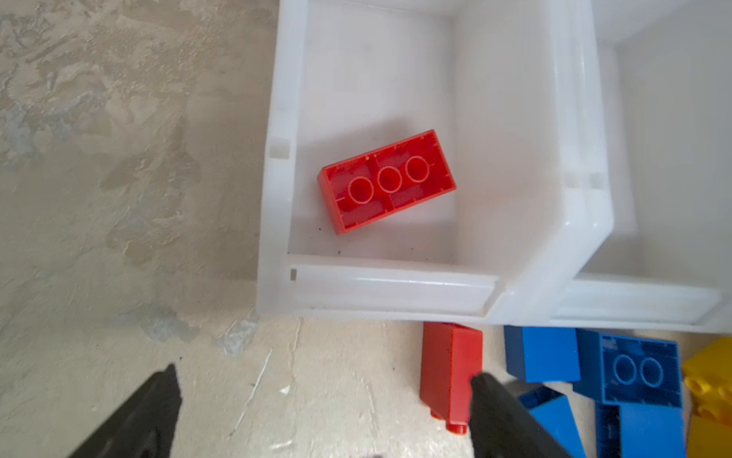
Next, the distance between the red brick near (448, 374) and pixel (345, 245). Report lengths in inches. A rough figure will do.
3 inches
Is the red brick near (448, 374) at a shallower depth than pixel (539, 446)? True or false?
false
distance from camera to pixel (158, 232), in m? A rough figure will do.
0.18 metres
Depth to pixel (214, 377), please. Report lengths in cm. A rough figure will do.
18 centimetres
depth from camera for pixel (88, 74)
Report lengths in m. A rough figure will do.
0.18 metres
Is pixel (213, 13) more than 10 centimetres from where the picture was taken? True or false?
true
